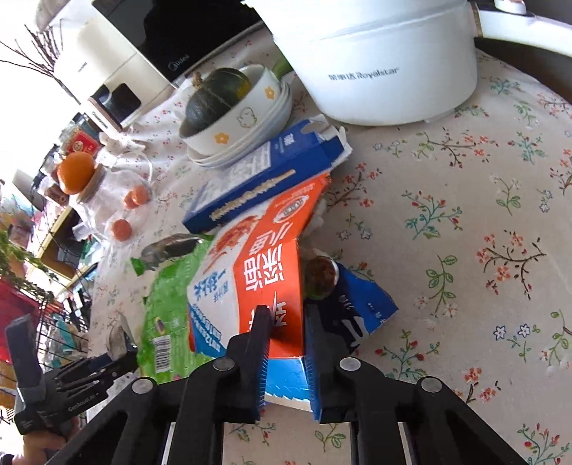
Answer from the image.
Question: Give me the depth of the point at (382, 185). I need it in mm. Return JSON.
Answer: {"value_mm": 208}

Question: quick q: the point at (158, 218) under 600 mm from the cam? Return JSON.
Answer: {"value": true}

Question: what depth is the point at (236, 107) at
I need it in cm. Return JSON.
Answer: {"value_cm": 26.1}

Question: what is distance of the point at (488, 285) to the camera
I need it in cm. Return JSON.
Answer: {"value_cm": 12.6}

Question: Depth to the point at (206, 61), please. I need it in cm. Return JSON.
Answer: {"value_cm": 34.8}

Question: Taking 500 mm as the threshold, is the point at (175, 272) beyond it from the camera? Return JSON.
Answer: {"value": false}

